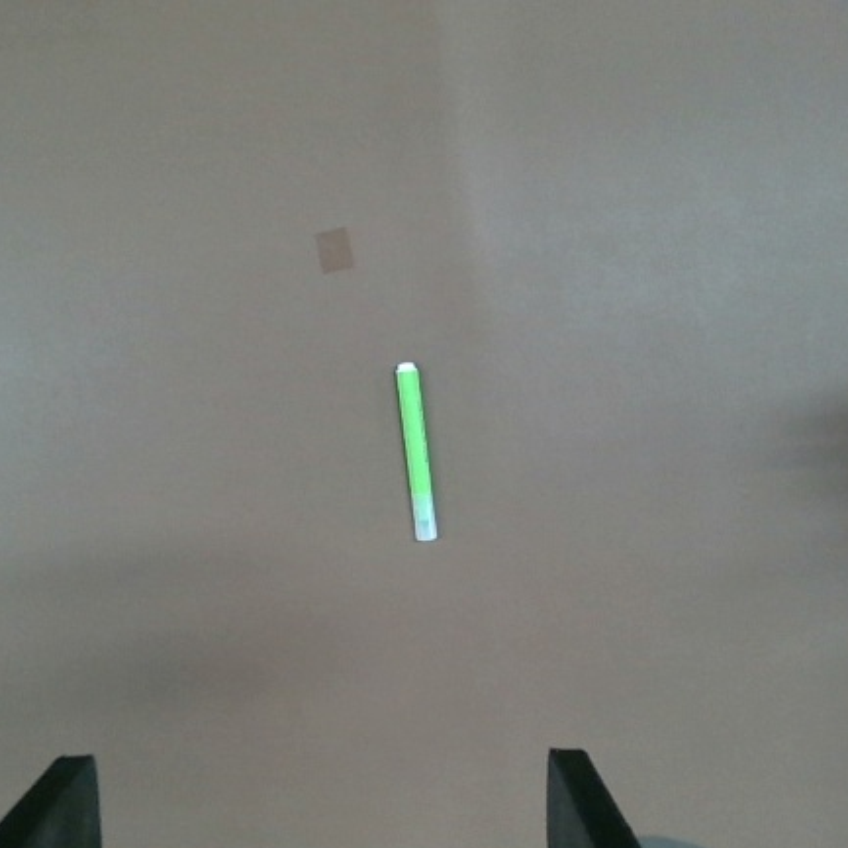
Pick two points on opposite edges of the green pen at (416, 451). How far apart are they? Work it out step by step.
True span ≈ 13.3 cm
Opposite edges: (406, 362), (427, 539)
Span in pixels = √((427 − 406)² + (539 − 362)²) = 178 px
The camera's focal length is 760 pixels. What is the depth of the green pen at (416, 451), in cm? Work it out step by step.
Depth = focal length × true span / span in pixels = 760 × 13.3 / 178 = 56.8 cm
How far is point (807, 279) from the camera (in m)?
0.549
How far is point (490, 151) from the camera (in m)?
0.544
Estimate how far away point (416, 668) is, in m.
0.588
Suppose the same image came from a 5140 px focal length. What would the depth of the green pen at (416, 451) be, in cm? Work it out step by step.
Depth = focal length × true span / span in pixels = 5140 × 13.3 / 178 = 384.1 cm
